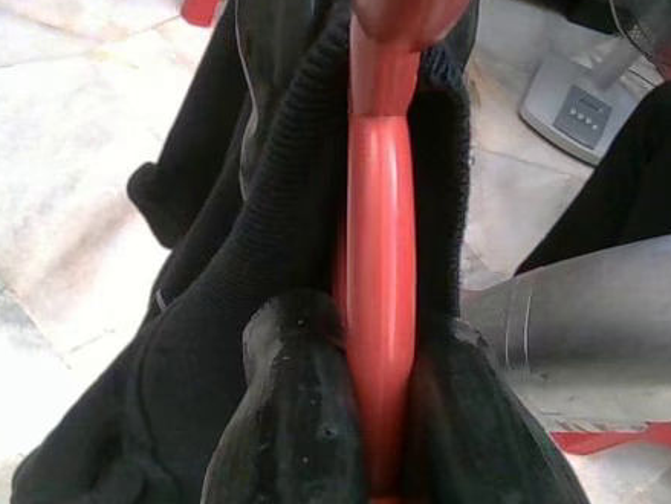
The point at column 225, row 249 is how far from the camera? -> 11 cm
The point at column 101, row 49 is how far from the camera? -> 104 cm
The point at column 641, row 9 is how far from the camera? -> 108 cm
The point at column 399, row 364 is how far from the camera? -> 7 cm
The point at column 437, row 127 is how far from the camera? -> 9 cm
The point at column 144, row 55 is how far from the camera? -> 106 cm
